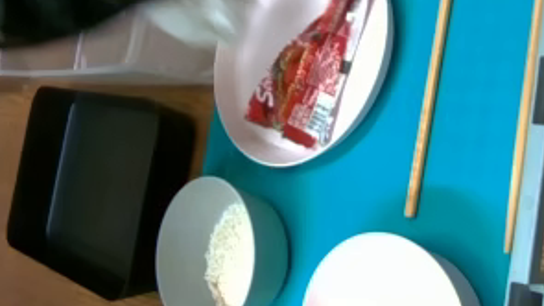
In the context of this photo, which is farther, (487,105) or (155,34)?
(155,34)

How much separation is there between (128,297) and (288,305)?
0.18m

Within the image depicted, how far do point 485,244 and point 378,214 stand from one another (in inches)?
3.33

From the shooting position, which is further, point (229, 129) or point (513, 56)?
point (229, 129)

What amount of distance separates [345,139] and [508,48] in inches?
5.43

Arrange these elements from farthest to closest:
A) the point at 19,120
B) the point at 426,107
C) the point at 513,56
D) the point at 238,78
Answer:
1. the point at 19,120
2. the point at 238,78
3. the point at 426,107
4. the point at 513,56

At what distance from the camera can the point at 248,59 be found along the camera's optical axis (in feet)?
1.72

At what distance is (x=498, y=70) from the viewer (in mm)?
355

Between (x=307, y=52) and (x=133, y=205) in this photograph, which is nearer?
(x=307, y=52)

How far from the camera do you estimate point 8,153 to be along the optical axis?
895mm

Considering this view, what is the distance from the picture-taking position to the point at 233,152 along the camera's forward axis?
533 millimetres

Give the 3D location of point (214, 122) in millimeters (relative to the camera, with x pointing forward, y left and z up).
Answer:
(541, 47, 27)

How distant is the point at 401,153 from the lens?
401 mm

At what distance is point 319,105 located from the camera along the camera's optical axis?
445 millimetres

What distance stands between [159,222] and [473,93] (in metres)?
0.32

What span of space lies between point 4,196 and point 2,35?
60.2 cm

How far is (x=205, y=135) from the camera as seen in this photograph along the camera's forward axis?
1.886ft

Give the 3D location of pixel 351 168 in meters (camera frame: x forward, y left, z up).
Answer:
(0.433, -0.059, -0.011)

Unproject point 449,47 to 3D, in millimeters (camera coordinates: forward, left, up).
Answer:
(384, -117, 71)

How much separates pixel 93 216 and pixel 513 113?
49.6 centimetres

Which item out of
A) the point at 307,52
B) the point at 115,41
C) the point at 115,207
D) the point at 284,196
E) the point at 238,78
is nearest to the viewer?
the point at 307,52

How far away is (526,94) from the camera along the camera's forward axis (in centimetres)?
33.6

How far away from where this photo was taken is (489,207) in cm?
34.6
